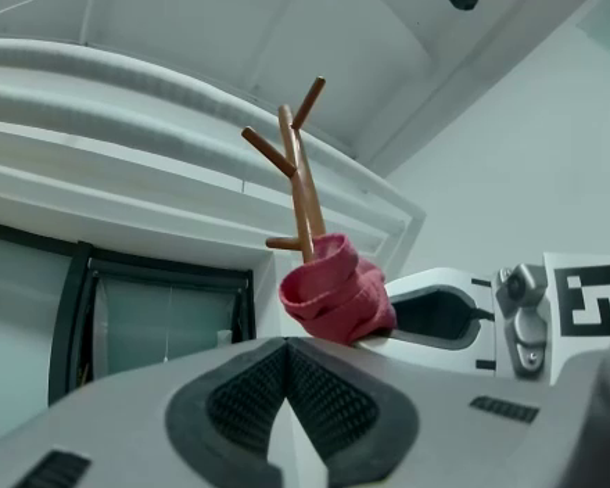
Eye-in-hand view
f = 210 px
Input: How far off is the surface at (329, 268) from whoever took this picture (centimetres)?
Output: It's about 11.6 centimetres away.
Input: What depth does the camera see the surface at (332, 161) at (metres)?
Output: The surface at (332, 161) sits about 0.840 metres away.
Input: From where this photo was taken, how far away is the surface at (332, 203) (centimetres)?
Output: The camera is 109.3 centimetres from the surface at (332, 203).
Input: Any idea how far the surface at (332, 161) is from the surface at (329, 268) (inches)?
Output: Approximately 32.1 inches.
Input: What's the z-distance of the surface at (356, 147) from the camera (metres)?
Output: About 2.105 metres.
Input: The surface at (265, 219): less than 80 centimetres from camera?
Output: no
